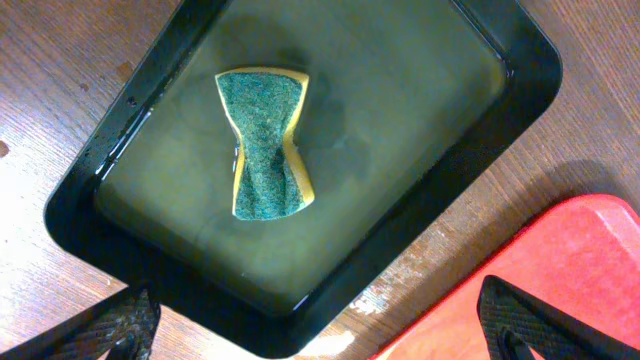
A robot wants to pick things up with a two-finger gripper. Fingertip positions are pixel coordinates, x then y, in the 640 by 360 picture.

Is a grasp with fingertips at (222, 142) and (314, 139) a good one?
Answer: Yes

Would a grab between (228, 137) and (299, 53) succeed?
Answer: No

